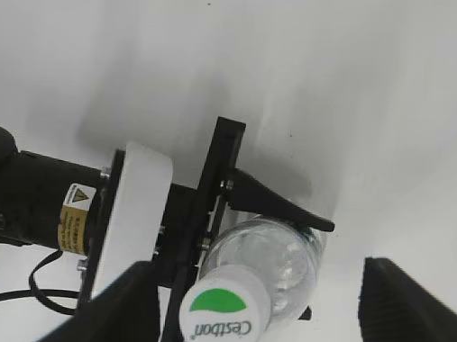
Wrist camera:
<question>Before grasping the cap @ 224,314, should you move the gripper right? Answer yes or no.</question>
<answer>No.</answer>
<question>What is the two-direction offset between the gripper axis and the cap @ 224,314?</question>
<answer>12 millimetres to the left, then 24 millimetres down.</answer>
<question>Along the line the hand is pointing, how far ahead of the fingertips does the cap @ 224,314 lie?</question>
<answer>Around 20 millimetres.</answer>
